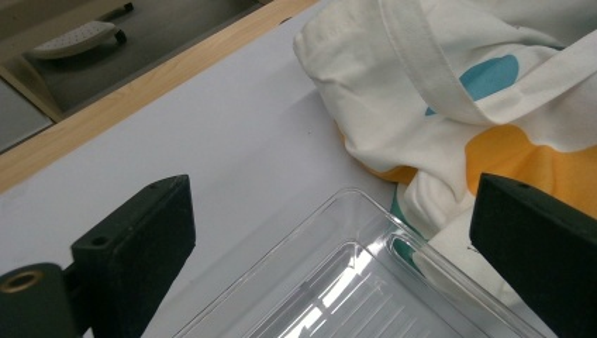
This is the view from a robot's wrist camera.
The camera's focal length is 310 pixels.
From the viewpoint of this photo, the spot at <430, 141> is 9.0 inches away.
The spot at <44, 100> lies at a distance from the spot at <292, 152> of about 54.5 inches.
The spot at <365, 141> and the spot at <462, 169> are 2.9 inches apart.
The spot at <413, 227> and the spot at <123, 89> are 16.0 inches apart.
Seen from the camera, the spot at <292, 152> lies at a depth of 11.5 inches.
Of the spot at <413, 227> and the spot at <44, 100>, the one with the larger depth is the spot at <44, 100>.
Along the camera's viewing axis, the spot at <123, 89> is 16.4 inches out.
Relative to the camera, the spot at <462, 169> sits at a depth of 8.7 inches.
